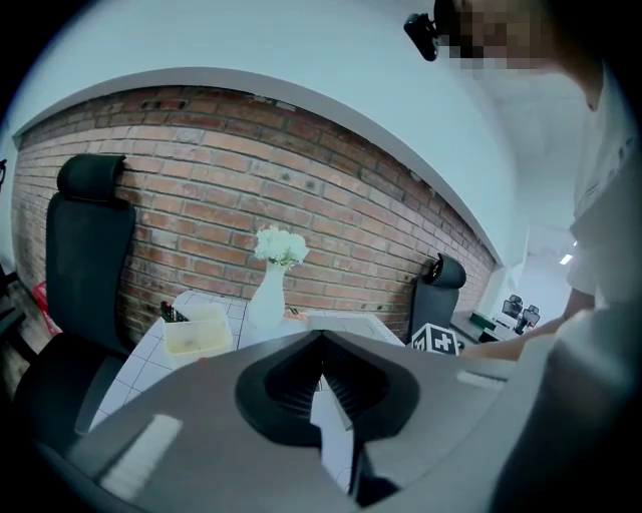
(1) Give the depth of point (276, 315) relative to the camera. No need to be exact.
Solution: 40 cm
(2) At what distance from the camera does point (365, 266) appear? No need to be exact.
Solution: 62 cm
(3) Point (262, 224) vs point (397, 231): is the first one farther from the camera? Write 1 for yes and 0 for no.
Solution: 0
